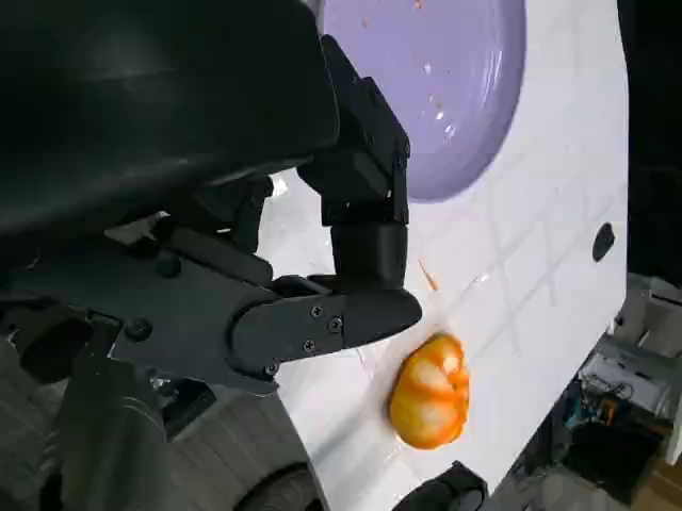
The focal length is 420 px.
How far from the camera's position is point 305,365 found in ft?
1.039

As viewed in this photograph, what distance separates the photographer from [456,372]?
37.8cm

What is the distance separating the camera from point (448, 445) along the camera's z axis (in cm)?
47.9

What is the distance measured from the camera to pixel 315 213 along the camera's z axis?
11.11 inches

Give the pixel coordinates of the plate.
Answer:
[448, 75]
